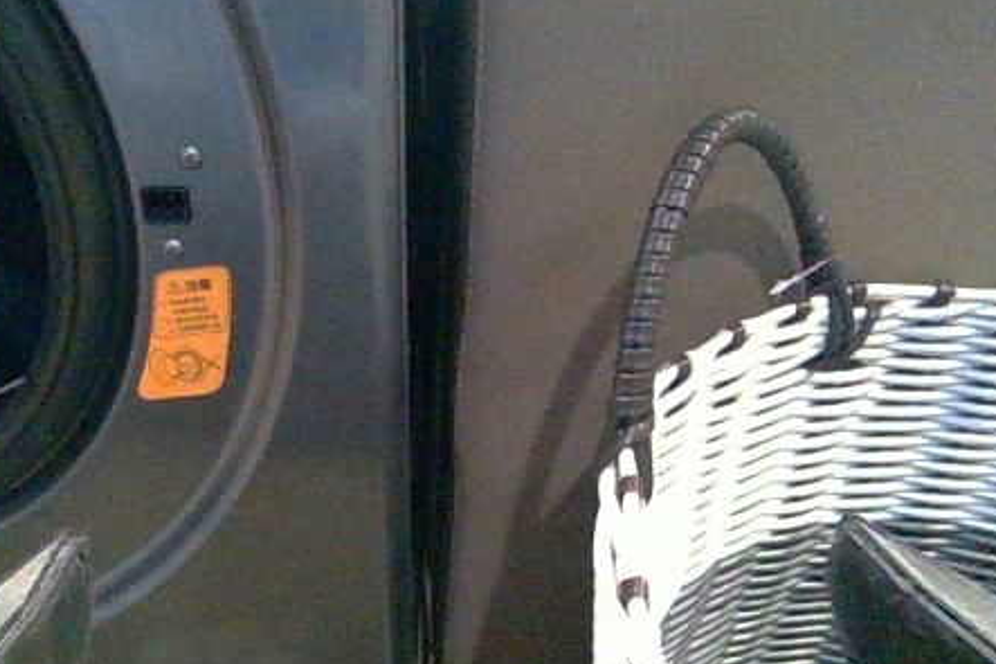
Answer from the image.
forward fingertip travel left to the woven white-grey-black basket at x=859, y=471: 0.222 m
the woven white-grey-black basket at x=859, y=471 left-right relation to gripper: Right
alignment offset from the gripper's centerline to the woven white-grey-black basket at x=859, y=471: Right 0.199 m, down 0.164 m
